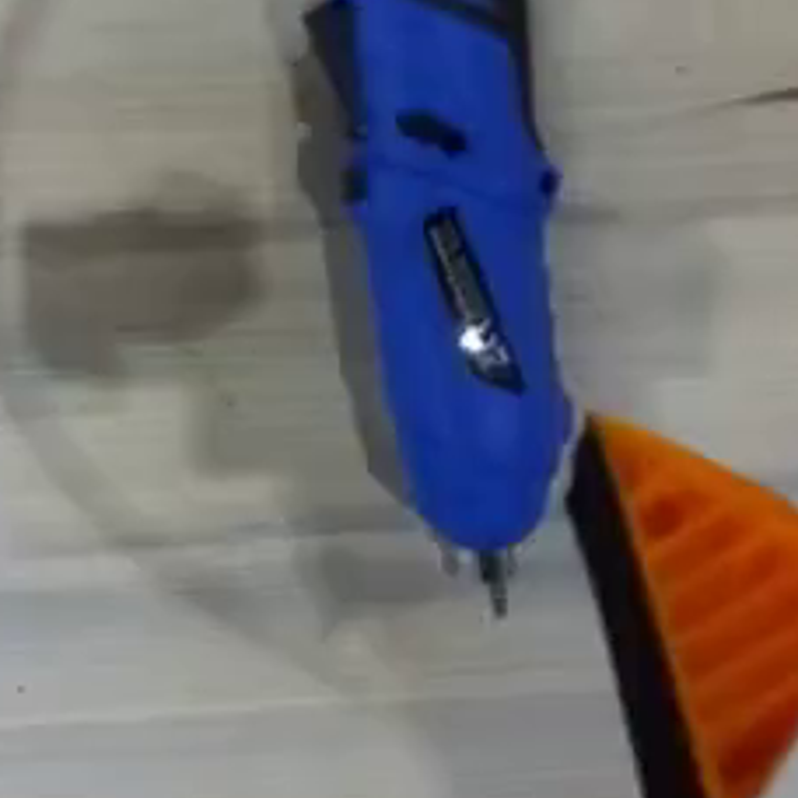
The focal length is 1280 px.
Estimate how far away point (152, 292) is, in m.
0.359
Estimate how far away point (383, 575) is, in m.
0.387
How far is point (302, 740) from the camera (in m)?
0.401
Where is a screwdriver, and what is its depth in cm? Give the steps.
Position in the image: (432, 173)
Opposite edges: (348, 207), (554, 171)
Size in pixels = √((554 − 348)² + (207 − 171)²) = 209 px
Actual size ≈ 5.3 cm
Distance = focal length × actual size ÷ size in pixels = 1280 × 5.3 ÷ 209 = 32.5 cm
